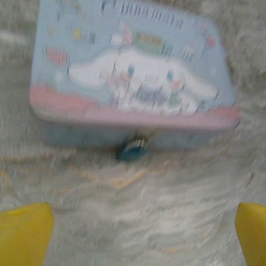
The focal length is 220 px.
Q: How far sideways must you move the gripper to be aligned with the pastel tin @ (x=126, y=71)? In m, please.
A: left 0.014 m
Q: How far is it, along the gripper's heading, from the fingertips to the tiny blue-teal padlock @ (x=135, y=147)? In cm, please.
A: 10.2 cm
